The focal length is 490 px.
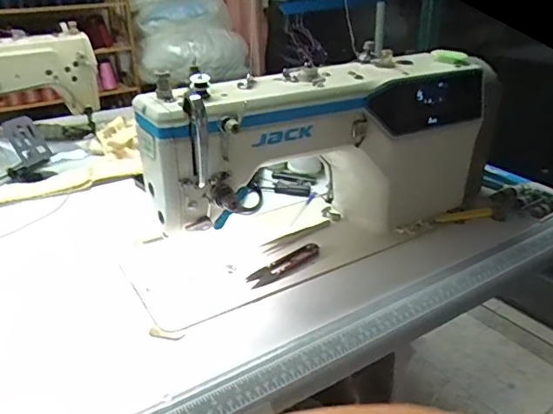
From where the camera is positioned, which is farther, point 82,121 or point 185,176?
point 82,121

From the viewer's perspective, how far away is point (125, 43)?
6.495ft

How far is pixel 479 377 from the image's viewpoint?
1.477 metres

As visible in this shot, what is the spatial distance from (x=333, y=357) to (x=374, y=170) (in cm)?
24.3

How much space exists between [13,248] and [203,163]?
1.367ft

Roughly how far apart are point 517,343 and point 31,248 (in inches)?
55.67

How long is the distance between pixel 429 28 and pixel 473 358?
1515mm

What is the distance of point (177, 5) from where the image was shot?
1.895 m

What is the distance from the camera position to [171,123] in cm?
48.3

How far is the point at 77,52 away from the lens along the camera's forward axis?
1.013 meters

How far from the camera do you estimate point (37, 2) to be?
174.1cm

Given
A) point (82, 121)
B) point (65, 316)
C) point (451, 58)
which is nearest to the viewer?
point (65, 316)

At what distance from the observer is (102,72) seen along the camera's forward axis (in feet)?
6.139

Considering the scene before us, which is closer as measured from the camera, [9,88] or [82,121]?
[9,88]

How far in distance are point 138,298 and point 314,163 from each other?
397 millimetres

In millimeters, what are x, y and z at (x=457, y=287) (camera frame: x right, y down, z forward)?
(227, 101, 609)

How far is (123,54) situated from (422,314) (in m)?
1.843

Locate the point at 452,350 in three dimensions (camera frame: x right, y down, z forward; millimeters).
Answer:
(548, 446, 1513)

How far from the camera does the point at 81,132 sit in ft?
3.608

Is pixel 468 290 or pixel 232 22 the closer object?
pixel 468 290

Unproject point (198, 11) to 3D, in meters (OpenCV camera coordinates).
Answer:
(-0.292, -0.736, 1.828)

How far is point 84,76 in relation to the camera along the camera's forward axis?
40.97 inches

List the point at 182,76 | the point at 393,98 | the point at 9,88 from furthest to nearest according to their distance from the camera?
1. the point at 182,76
2. the point at 9,88
3. the point at 393,98
